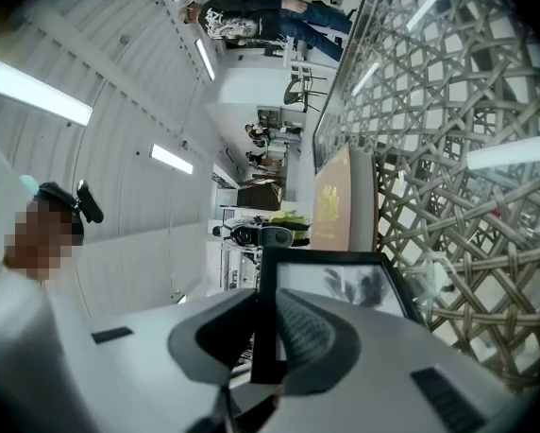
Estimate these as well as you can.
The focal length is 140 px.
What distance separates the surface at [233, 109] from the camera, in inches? 125.1 in or so.
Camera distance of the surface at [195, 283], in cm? The depth is 363.4 cm.
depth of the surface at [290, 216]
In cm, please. Estimated at 258.6 cm.
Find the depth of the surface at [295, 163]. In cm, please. Its depth is about 385.7 cm.
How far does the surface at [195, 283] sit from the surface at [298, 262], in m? 4.543 m or so.
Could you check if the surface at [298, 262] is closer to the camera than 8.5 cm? No
